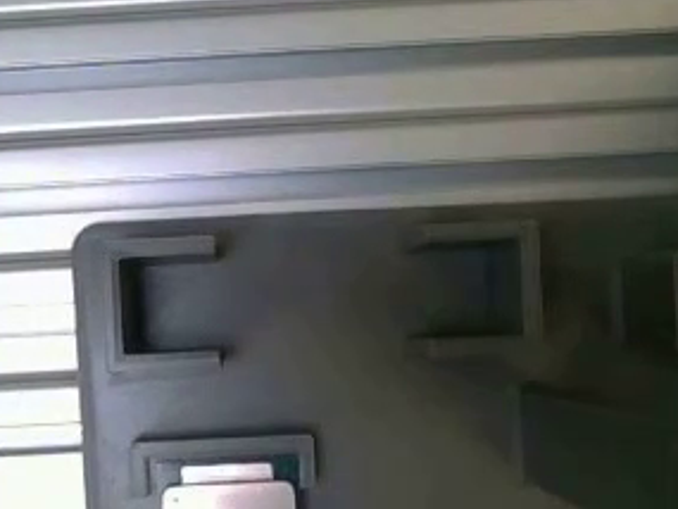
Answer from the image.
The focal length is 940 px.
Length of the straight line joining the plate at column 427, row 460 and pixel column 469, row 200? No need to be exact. around 86 mm
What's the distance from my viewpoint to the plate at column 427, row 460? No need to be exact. around 304 mm
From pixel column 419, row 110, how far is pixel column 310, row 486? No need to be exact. around 128 mm
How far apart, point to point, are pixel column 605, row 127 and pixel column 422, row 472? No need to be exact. around 128 mm
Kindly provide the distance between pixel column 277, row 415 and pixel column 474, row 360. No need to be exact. around 66 mm
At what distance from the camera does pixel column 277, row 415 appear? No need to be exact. around 299 mm
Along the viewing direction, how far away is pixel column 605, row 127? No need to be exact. around 324 mm
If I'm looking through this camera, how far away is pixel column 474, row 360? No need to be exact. around 307 mm
